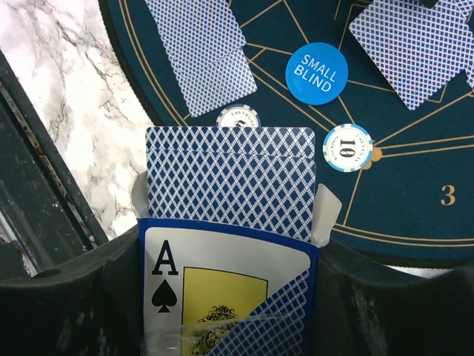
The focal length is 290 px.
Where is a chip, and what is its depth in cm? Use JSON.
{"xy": [348, 146], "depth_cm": 24.1}
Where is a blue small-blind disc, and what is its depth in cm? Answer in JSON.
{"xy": [316, 73], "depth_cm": 23.7}
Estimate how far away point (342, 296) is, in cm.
6.9
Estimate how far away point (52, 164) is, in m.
0.293
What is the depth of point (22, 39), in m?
0.281
